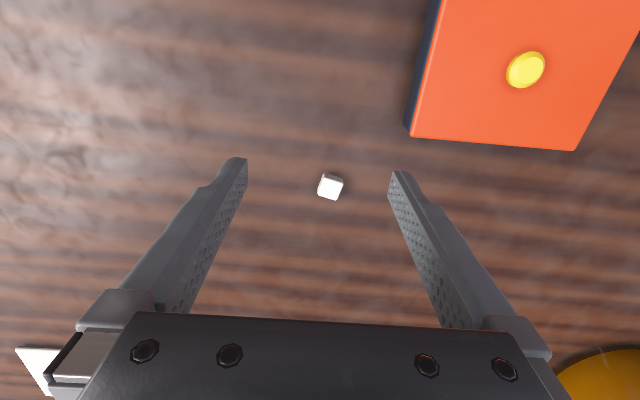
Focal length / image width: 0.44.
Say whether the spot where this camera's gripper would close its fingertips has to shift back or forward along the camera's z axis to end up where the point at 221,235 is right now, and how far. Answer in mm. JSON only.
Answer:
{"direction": "back", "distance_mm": 48}

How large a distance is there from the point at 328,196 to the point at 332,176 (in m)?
0.023

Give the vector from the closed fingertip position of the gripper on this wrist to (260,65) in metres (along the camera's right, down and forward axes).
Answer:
(-0.056, -0.114, 0.107)

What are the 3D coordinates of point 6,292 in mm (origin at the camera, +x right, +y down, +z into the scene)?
(-450, 133, 421)

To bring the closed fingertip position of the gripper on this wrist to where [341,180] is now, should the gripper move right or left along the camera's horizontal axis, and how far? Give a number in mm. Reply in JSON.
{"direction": "right", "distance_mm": 24}

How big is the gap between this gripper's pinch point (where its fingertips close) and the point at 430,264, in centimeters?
8.2

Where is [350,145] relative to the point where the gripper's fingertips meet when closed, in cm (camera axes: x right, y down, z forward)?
(3.3, -4.6, 14.6)

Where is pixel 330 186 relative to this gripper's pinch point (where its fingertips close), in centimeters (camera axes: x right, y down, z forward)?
(1.2, -0.2, 15.2)

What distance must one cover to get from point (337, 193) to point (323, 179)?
0.90 inches

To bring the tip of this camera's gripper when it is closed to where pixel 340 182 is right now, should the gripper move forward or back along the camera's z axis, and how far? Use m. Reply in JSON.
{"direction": "forward", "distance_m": 0.151}

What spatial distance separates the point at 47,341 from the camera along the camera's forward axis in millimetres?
475

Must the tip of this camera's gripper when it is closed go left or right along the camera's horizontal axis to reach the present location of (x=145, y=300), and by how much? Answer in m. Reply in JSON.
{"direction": "left", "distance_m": 0.043}

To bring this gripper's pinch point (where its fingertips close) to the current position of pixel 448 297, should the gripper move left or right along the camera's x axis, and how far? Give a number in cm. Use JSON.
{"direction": "right", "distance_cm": 4.1}

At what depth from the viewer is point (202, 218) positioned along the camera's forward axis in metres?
0.107

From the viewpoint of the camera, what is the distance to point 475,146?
1.031ft

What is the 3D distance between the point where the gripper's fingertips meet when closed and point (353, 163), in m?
0.163

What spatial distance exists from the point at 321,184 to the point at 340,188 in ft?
0.070

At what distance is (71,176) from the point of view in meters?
0.331

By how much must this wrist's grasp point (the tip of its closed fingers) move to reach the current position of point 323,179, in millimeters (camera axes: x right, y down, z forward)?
(4, -9, 149)

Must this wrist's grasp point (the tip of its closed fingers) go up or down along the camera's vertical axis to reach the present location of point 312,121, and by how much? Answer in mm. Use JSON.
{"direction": "up", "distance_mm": 68}
